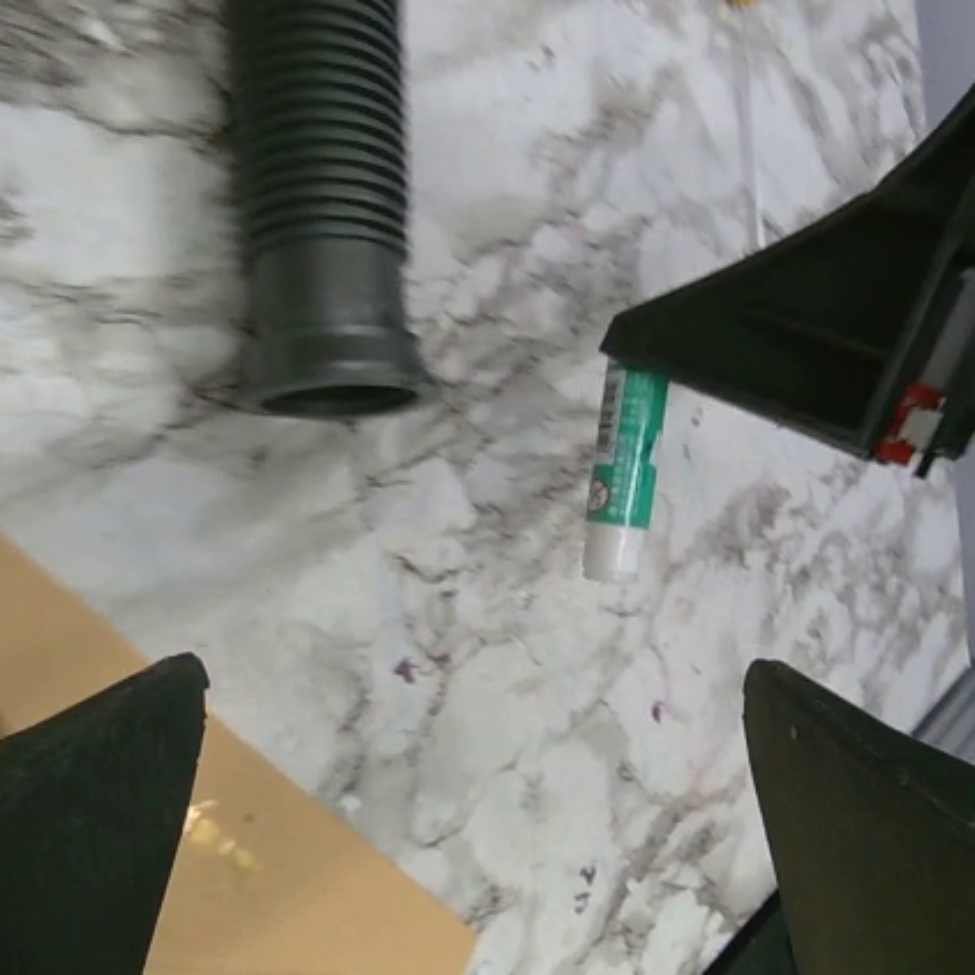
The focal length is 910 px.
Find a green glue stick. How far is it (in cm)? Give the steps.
Pixel: (631, 417)
Opposite edges: (609, 583), (639, 373)
Size in pixels = sqrt((639 - 609)^2 + (583 - 373)^2) = 212 px
True size ≈ 6.1 cm
Depth = focal length * true size / size in pixels = 910 * 6.1 / 212 = 26.2 cm
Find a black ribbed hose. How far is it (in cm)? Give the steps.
Pixel: (313, 63)
Opposite edges: (240, 212), (406, 205)
Size in pixels = sqrt((406 - 240)^2 + (212 - 205)^2) = 166 px
True size ≈ 4.3 cm
Depth = focal length * true size / size in pixels = 910 * 4.3 / 166 = 23.6 cm
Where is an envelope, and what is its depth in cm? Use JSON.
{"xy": [303, 964], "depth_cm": 26.8}
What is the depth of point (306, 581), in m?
0.27
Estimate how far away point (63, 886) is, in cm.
10.2
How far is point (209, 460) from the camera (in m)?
0.25
